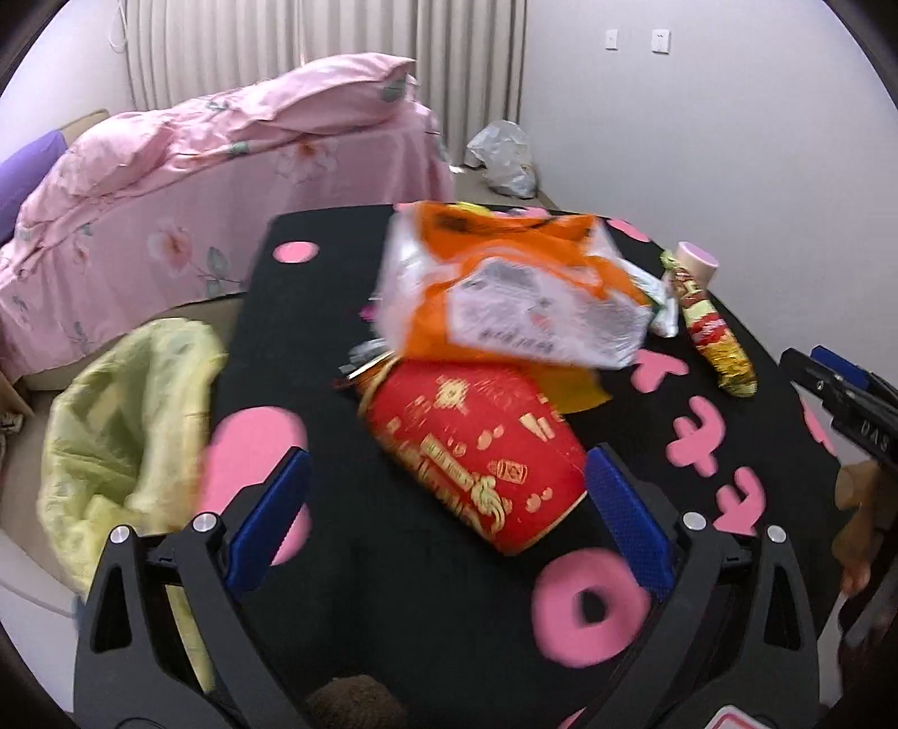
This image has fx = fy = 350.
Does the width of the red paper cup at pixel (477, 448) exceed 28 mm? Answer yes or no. yes
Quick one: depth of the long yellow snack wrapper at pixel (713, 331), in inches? 8.8 in
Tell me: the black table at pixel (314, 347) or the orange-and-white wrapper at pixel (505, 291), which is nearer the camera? the orange-and-white wrapper
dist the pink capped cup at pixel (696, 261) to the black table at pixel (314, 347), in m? 0.348 m
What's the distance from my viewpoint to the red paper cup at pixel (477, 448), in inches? 4.6 in
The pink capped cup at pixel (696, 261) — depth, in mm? 264 mm
